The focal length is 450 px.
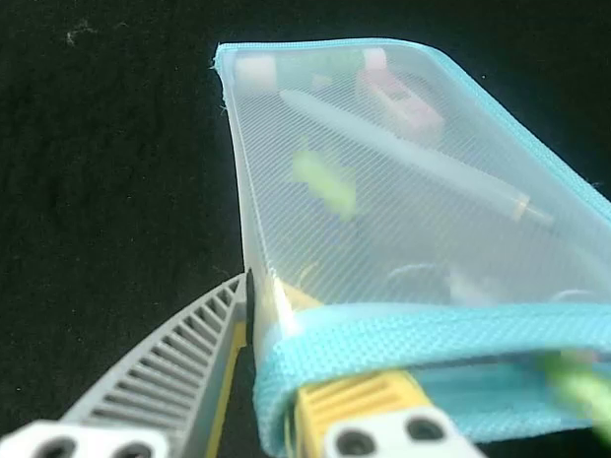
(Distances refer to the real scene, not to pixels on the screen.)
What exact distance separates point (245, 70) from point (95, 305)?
6.04 inches

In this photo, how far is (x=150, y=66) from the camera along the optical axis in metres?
0.269

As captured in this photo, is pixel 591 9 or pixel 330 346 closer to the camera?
pixel 330 346

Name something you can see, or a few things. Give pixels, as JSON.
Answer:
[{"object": "pouch", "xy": [388, 220]}]

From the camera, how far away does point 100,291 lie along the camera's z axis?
0.237 meters

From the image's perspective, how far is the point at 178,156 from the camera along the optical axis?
25.6 cm

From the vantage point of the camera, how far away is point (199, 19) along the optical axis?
0.277 m

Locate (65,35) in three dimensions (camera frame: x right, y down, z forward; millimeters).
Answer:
(-147, -118, 272)

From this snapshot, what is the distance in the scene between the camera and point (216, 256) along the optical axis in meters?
0.243

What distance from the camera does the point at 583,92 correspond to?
0.880ft

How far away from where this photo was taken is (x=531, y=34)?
0.906ft

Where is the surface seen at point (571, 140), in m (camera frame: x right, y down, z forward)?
(0.154, -0.051, 0.263)

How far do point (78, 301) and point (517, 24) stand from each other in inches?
11.90

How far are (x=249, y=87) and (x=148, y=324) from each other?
139 millimetres

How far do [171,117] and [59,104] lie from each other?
6.6 centimetres

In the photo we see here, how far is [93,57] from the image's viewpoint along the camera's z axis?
26.9 centimetres
